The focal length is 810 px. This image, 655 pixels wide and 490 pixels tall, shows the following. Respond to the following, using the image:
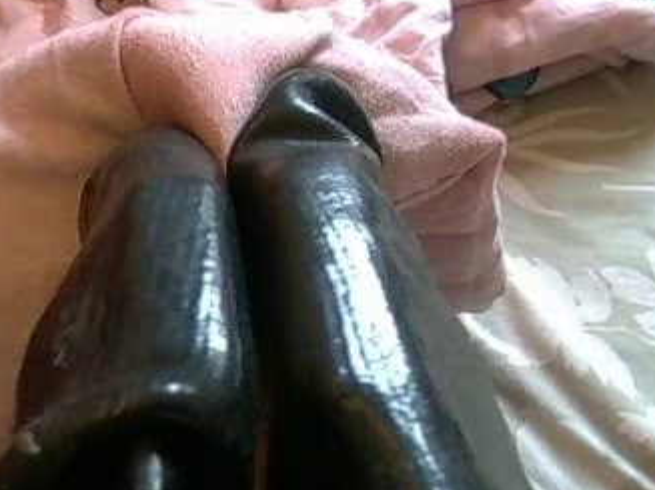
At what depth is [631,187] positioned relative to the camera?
0.525 metres

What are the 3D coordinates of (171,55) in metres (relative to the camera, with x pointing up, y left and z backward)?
(0.022, 0.018, -0.089)

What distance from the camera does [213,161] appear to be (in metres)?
0.080

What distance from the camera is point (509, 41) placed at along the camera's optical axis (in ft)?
1.715

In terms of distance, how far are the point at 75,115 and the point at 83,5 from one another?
54.8cm

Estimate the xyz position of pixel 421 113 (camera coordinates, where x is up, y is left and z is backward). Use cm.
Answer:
(1.9, -1.3, -11.8)

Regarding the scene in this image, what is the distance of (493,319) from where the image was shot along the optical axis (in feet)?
1.479

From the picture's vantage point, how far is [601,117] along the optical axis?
1.851 feet

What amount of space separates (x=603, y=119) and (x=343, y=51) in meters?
0.488

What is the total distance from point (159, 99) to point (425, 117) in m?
0.044

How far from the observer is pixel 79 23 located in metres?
0.573

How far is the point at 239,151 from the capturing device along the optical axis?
8.4cm

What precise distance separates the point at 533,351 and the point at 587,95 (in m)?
0.219

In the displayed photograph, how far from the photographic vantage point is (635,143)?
1.807 ft

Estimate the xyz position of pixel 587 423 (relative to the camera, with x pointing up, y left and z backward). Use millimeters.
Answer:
(-88, -126, -416)

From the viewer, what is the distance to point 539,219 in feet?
1.652
